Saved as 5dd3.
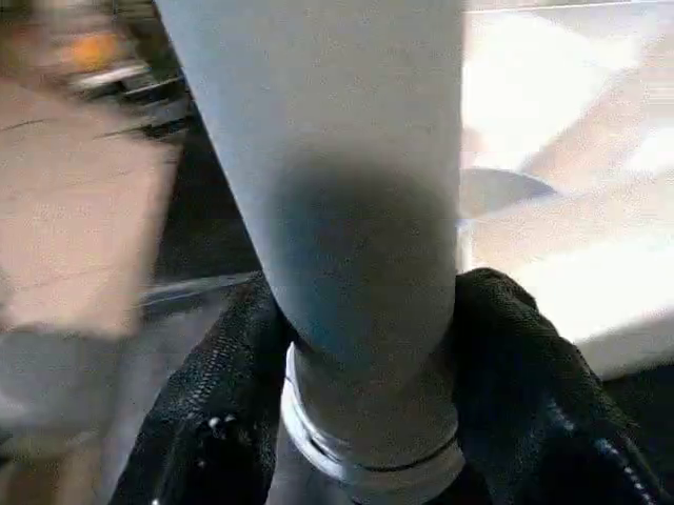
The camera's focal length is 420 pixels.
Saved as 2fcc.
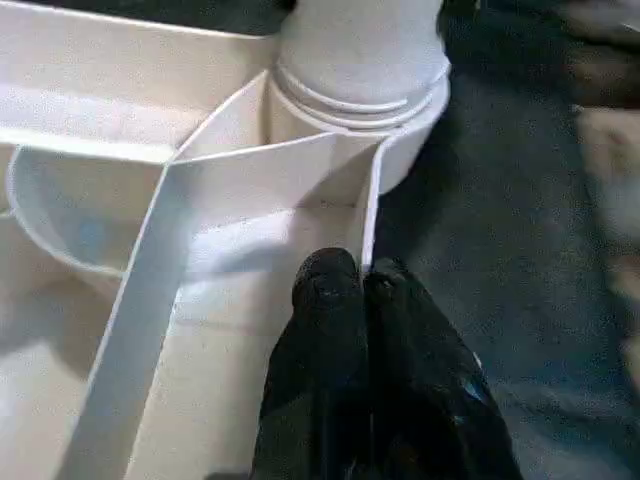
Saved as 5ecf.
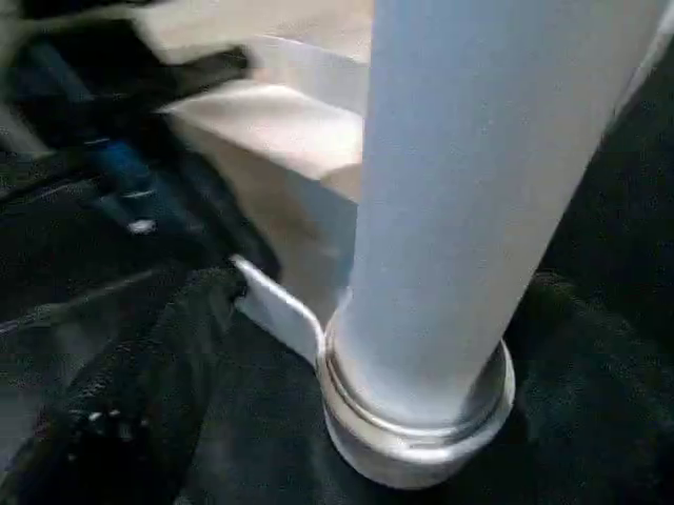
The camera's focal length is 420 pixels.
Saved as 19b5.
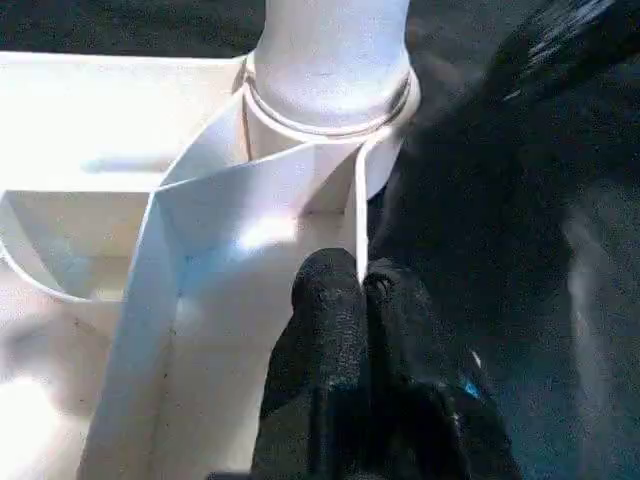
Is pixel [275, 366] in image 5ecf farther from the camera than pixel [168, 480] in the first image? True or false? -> true
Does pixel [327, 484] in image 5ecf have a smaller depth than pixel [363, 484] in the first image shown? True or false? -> false
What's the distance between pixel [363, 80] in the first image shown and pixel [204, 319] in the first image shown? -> 16.5 cm
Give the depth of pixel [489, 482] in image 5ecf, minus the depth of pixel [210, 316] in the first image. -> -6.2 cm
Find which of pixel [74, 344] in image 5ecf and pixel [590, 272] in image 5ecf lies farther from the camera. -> pixel [590, 272] in image 5ecf
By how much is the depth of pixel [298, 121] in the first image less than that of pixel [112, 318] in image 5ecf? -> 11.6 cm
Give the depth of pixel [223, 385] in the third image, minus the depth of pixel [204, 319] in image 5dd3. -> -3.6 cm
